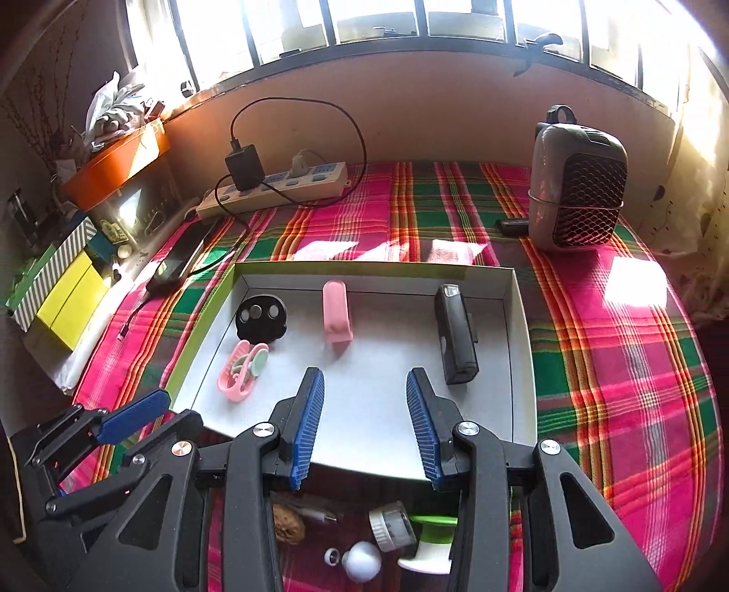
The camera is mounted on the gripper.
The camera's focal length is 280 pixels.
Give me the range from the camera to the white cap located at (391, 523). A rough figure will do.
about 11 cm
The pale winder located at (241, 371) and the point at (192, 219): which is further from the camera?
the point at (192, 219)
Is the shallow white box located at (520, 342) more in the foreground than the green-white spool located at (433, 537)?
no
please estimate depth for the walnut located at (288, 523)
A rough figure will do.
about 11 cm
Checking: how far is the grey heater located at (576, 191) from my camera right now? A rough figure will do.
about 18 cm
Is the point at (245, 450) nearer to the point the photo was taken from than the point at (575, 310)?
yes
